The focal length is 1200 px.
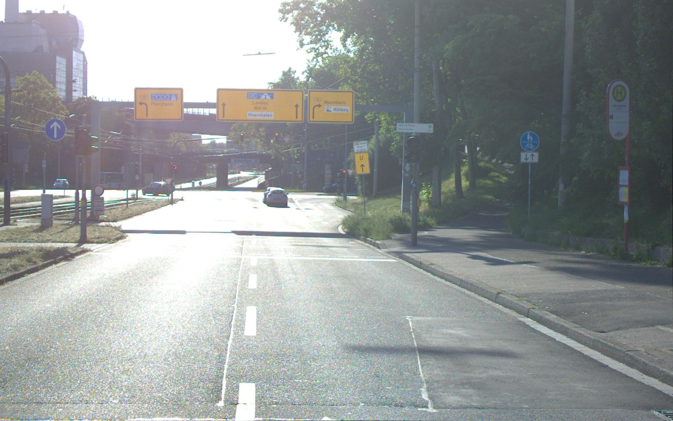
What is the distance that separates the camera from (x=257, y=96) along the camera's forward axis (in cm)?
6185

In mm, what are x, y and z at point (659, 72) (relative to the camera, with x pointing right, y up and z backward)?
(6835, 2780, -25234)

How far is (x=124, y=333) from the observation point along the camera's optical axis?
12.2 metres

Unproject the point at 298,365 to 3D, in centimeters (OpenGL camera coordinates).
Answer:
(-31, -135, -1028)

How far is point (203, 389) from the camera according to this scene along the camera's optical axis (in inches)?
357

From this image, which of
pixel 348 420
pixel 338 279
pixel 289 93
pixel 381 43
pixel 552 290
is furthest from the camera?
pixel 381 43

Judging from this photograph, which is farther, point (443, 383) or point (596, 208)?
point (596, 208)

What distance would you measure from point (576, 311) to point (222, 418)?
7.75 metres

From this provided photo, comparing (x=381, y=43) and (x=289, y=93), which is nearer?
(x=289, y=93)

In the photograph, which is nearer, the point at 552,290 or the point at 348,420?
the point at 348,420

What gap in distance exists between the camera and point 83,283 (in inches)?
721

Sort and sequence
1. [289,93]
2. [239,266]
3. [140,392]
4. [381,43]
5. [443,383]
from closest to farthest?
[140,392], [443,383], [239,266], [289,93], [381,43]

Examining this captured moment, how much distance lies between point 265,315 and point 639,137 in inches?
449

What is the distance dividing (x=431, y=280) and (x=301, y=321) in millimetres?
7463

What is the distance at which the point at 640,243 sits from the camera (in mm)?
23655

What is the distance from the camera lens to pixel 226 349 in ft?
36.5

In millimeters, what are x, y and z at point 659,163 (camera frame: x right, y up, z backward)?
(7484, 980, -27668)

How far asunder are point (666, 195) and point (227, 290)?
1401 cm

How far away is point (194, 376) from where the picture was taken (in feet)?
31.6

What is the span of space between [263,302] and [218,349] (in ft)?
15.8

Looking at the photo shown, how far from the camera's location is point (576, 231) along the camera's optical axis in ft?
95.2

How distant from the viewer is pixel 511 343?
41.0ft

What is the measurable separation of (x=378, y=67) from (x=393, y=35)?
10.6 metres
